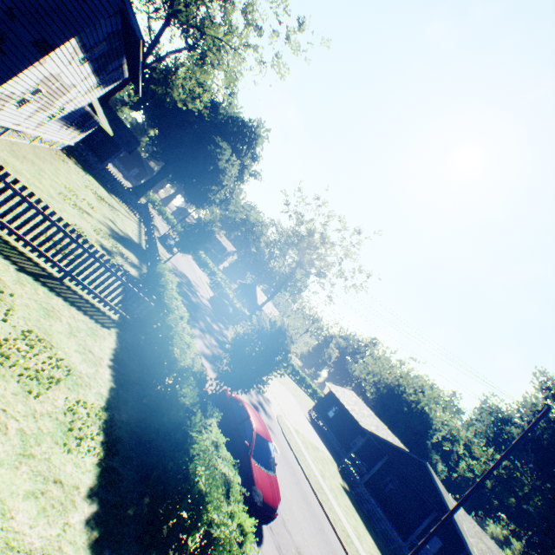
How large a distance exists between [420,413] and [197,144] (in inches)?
2522

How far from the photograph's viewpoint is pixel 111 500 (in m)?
5.45

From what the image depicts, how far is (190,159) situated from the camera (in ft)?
148

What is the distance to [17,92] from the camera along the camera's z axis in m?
11.4

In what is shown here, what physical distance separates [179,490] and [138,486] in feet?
4.37

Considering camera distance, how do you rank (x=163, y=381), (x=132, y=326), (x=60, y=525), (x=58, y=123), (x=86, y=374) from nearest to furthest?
1. (x=60, y=525)
2. (x=86, y=374)
3. (x=163, y=381)
4. (x=132, y=326)
5. (x=58, y=123)

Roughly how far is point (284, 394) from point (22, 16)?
3411 cm

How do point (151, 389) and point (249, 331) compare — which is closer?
point (151, 389)

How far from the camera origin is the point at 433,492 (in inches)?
888

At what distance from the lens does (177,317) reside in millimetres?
11656

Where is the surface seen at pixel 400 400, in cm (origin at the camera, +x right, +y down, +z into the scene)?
(2538, 2538, 5741)

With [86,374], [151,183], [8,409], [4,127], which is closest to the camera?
[8,409]

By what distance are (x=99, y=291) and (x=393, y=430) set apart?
62376 millimetres

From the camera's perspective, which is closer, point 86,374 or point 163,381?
point 86,374

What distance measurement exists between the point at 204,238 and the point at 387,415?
54.0 m

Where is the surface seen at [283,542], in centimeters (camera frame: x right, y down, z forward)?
(19, 910, 953)

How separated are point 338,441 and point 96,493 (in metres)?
34.3

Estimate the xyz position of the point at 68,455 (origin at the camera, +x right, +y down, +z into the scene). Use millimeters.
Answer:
(-4051, 3462, 5391)

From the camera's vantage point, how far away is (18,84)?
10930 millimetres

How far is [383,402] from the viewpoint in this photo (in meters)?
56.7

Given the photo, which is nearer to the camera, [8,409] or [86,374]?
[8,409]

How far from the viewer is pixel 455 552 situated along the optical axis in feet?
75.7

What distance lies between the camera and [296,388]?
1845 inches
